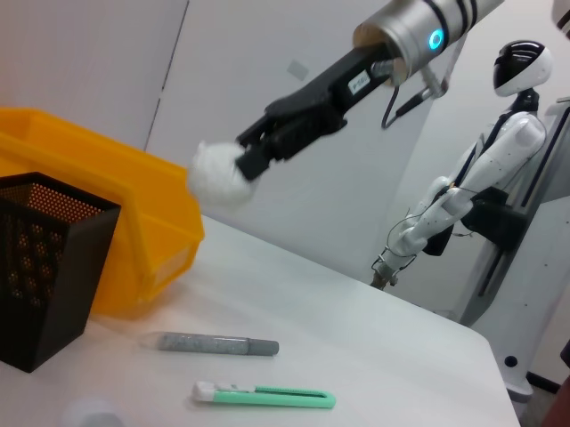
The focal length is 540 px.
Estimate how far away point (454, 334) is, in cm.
75.2
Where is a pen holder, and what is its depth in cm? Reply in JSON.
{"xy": [56, 227], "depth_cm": 34.2}
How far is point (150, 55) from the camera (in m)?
0.802
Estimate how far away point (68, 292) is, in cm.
37.5
